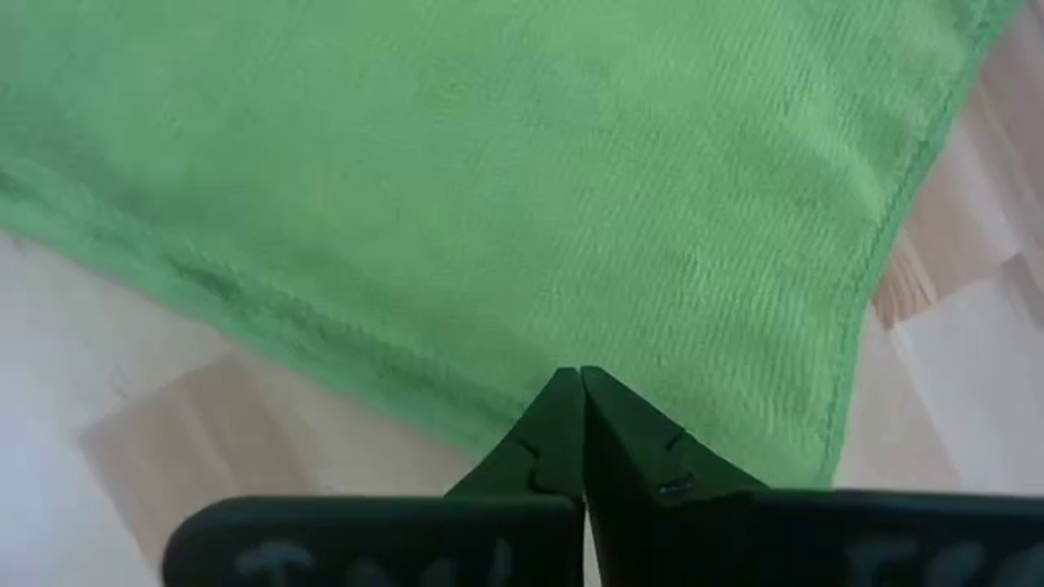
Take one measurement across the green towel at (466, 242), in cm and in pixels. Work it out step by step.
Real span ≈ 19.3 cm
Edge pixels: (44, 242), (891, 242)
Span in the image = 891 - 44 = 847 px
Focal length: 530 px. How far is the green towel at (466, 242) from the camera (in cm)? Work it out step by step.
Depth = focal length × real span / span in the image = 530 × 19.3 / 847 = 12.1 cm
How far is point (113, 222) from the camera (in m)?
0.11
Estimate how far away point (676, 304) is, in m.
0.12
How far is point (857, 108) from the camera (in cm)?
12.9
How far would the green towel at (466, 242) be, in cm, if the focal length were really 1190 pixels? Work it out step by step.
Depth = focal length × real span / span in the image = 1190 × 19.3 / 847 = 27.1 cm
